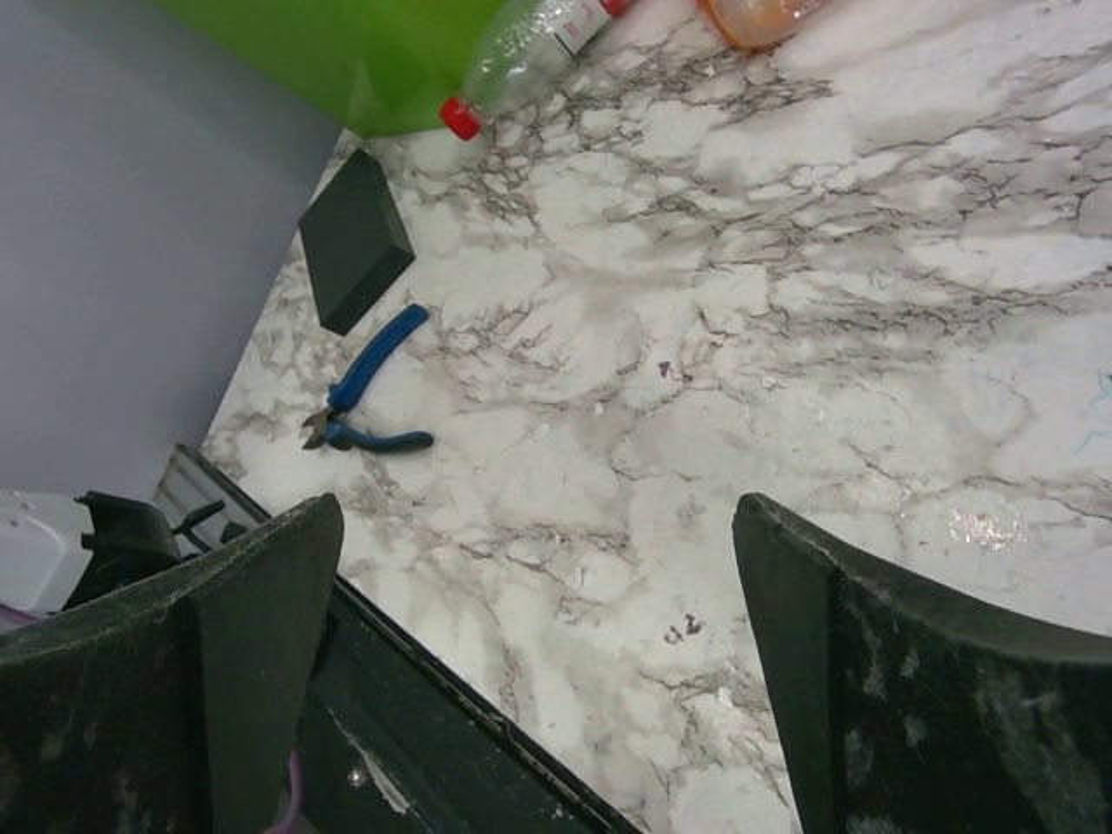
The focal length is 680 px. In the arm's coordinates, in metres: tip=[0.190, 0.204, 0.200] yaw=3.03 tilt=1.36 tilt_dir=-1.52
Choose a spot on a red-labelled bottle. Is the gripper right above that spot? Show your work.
Red-labelled bottle: at (527, 51)
Spot straight below the gripper: (824, 614)
Error right in the picture ≈ -0.123 m
Error up in the picture ≈ 0.398 m
Picture right, in the arm's axes = (cos(yaw), sin(yaw)) = (cos(3.03), sin(3.03)) = (-0.994, 0.111)
Picture up, in the arm's axes = (-sin(yaw), cos(yaw)) = (-0.111, -0.994)
Move = error right × picture right + error up × picture up = -0.123 × (-0.994, 0.111) + 0.398 × (-0.111, -0.994) = (0.078, -0.409) m
Target = tip + move = (0.190, 0.204) + (0.078, -0.409) = (0.268, -0.205) m
Length of the move = √(0.078² + (-0.409)²) = 0.416 m
Lined up (within 0.02 m)? 0.416 ≥ 0.02, so no
